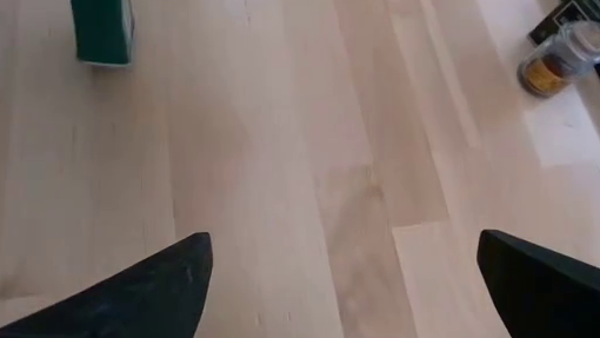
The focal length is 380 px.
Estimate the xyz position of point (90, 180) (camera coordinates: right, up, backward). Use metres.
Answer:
(-0.131, -0.008, -0.240)

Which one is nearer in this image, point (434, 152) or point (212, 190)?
point (212, 190)

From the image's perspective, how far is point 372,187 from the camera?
26.9 cm

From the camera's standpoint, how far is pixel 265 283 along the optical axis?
0.765 ft

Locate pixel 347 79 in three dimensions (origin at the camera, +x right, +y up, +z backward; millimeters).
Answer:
(37, 70, -301)

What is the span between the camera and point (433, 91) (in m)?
0.311

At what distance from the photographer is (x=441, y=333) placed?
0.238 meters

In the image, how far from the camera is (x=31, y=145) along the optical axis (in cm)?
24.3

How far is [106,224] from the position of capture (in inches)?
9.12

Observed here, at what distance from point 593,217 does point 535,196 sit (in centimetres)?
5.1

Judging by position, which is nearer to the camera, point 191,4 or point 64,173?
point 64,173

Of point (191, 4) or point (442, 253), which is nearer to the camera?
point (442, 253)

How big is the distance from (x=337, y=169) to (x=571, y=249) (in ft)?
0.611

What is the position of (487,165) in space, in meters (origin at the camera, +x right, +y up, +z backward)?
(0.146, 0.003, -0.292)

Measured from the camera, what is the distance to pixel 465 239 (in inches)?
10.45

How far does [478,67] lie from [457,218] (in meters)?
0.142

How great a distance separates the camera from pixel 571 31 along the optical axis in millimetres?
286

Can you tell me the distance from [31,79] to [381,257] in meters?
0.262

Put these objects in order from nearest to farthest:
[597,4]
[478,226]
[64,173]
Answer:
[64,173], [478,226], [597,4]

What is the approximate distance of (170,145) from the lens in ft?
0.845

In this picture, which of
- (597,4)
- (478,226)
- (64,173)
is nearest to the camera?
(64,173)

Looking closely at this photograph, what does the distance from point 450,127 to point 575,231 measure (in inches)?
4.85

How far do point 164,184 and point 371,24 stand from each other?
214 mm
